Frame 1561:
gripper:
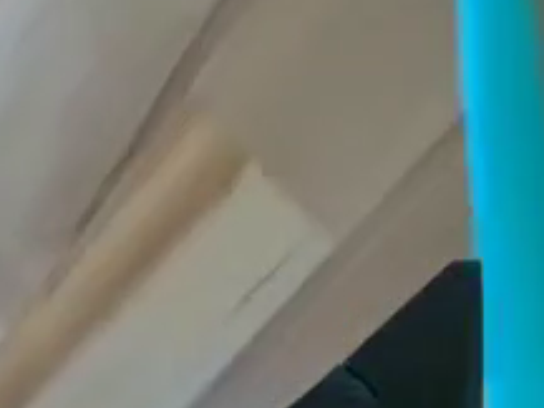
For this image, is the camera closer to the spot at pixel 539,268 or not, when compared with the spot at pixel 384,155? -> Yes.
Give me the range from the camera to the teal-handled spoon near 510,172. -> Roughly 130 mm.
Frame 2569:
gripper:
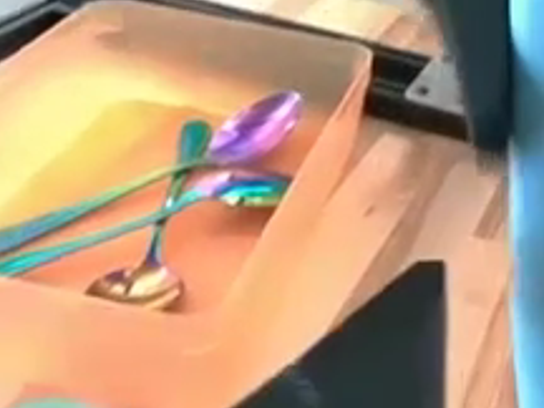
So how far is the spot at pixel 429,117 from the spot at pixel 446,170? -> Somewhere around 50 mm.
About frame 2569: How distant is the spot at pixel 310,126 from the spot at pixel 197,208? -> roughly 100 mm
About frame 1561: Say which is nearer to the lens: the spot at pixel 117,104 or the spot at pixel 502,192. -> It's the spot at pixel 502,192.
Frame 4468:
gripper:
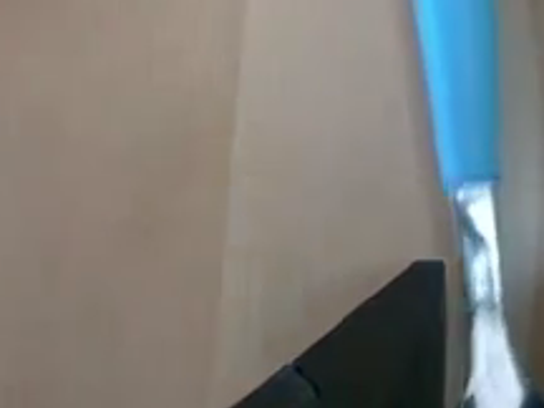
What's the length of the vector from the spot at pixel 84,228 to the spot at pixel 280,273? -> My estimate is 26 mm.
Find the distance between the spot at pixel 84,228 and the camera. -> Looks like 118 mm.
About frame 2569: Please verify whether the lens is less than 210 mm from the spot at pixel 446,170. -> No.
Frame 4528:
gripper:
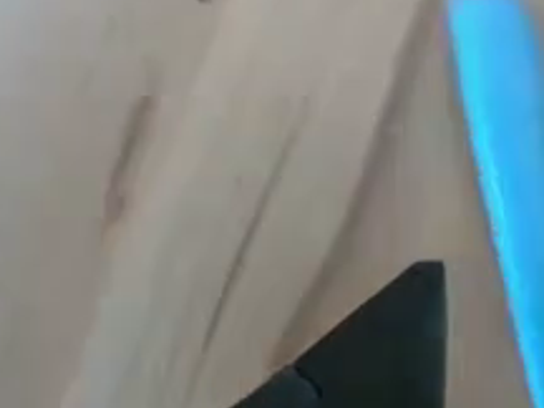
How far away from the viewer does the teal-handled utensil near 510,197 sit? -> The camera is 135 mm from the teal-handled utensil near 510,197.
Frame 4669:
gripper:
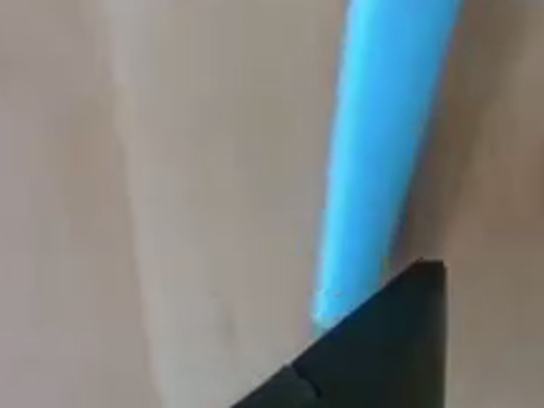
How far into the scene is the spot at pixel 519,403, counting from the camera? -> It's roughly 128 mm from the lens.
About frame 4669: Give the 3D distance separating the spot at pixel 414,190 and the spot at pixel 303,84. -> Looks like 22 mm.
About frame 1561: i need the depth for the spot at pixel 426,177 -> 156 mm from the camera.
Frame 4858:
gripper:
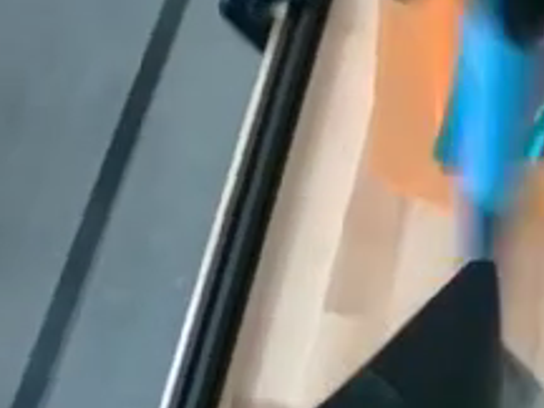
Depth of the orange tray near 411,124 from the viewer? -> That's 490 mm.
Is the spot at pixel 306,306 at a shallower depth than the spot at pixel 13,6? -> Yes.
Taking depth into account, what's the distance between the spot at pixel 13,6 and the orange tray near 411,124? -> My estimate is 2198 mm.
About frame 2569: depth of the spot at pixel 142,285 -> I'd say 424 mm.
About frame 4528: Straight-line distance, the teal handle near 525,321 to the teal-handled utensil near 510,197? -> I get 21 mm.
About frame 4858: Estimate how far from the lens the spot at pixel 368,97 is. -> About 514 mm from the camera.
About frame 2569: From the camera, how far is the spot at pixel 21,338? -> Around 373 mm.
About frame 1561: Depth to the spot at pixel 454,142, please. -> Somewhere near 151 mm.
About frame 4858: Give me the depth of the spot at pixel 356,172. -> Roughly 501 mm.
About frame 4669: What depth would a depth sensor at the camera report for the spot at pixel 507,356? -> Maybe 126 mm.
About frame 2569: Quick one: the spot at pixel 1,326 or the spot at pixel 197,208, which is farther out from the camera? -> The spot at pixel 197,208.
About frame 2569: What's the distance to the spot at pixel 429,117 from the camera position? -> Maybe 548 mm.
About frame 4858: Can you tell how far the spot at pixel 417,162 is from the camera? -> Maybe 479 mm.
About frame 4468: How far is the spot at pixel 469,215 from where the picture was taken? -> I'd estimate 110 mm.
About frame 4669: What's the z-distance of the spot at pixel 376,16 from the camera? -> It's 100 mm away.
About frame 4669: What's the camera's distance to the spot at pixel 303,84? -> I'd say 116 mm.
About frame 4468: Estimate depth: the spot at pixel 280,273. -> Looks like 116 mm.
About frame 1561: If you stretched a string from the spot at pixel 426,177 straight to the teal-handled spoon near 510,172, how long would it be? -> roughly 27 mm
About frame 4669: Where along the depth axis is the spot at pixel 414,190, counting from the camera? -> Roughly 119 mm from the viewpoint.
